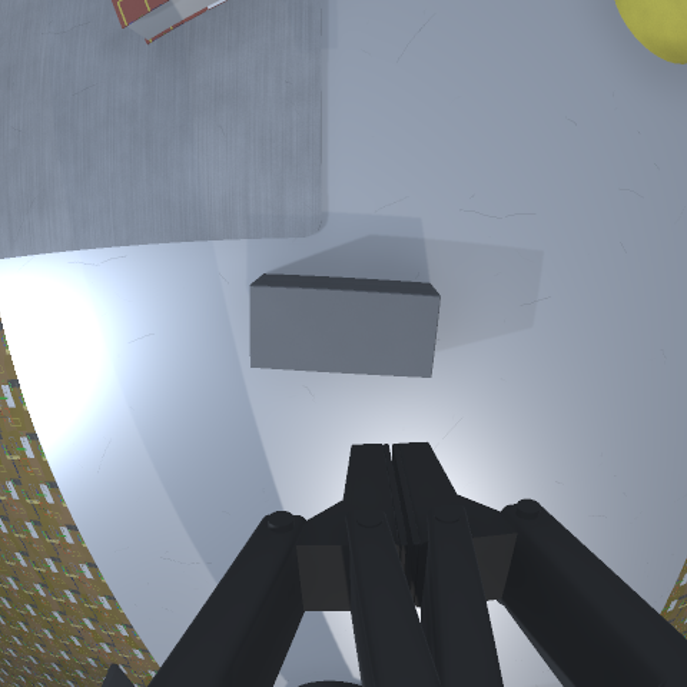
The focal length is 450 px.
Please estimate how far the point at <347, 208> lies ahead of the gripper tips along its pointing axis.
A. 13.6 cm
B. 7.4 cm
A. 13.6 cm
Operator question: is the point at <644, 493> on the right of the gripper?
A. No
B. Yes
B. Yes
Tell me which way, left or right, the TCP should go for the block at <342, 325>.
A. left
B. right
A. left
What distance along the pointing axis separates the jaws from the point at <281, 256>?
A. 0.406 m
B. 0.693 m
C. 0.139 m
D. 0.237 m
C. 0.139 m
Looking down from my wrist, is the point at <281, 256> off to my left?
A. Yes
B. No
A. Yes
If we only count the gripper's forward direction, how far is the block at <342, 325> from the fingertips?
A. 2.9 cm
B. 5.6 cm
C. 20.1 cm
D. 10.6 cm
D. 10.6 cm
